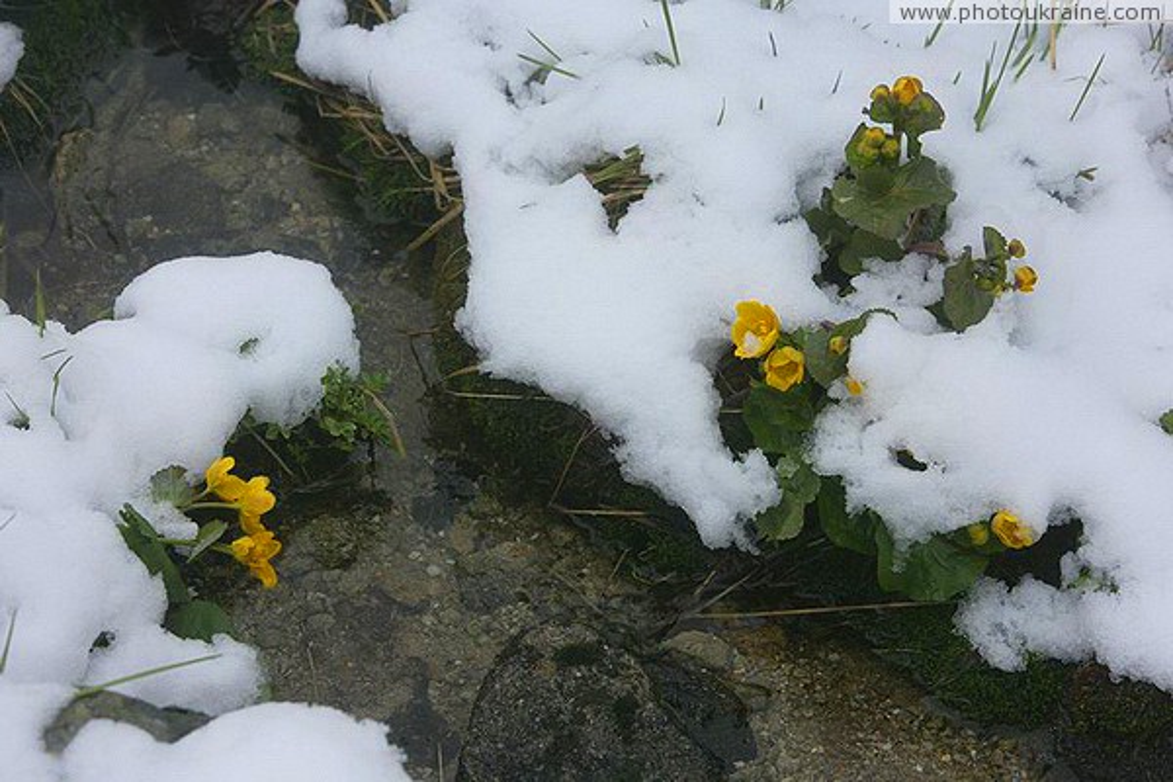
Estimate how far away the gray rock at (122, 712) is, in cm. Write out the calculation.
Opposite edges: (42, 735), (210, 718)
Actual span ≈ 28.3 cm
Apparent span = sqrt((210 - 42)^2 + (735 - 718)^2) = 169 px
Focal length ≈ 1230 px
Distance from the camera = focal length * actual span / apparent span = 1230 * 28.3 / 169 = 206.0 cm
